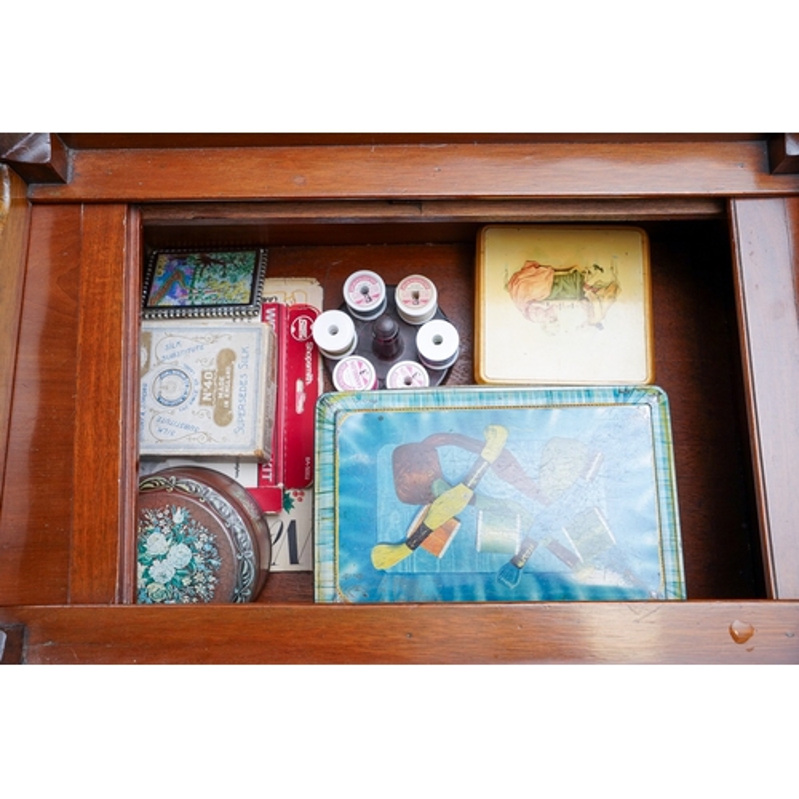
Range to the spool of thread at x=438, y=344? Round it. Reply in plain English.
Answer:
The depth of the spool of thread at x=438, y=344 is 0.78 m.
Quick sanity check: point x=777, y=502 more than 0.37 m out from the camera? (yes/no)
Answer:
Yes.
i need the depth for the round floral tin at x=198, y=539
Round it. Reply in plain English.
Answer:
From the viewpoint of this photo, the round floral tin at x=198, y=539 is 0.72 m away.
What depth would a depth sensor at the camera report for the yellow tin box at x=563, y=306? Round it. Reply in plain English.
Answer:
From where the picture was taken, the yellow tin box at x=563, y=306 is about 0.78 m away.
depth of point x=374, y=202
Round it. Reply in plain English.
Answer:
Measured from the camera, point x=374, y=202 is 0.71 m away.
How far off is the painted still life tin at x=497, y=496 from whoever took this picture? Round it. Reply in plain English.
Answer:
The camera is separated from the painted still life tin at x=497, y=496 by 0.72 m.
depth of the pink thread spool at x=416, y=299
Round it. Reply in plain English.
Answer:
The scene depth at the pink thread spool at x=416, y=299 is 0.79 m.
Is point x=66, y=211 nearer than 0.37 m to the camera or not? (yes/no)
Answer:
No.
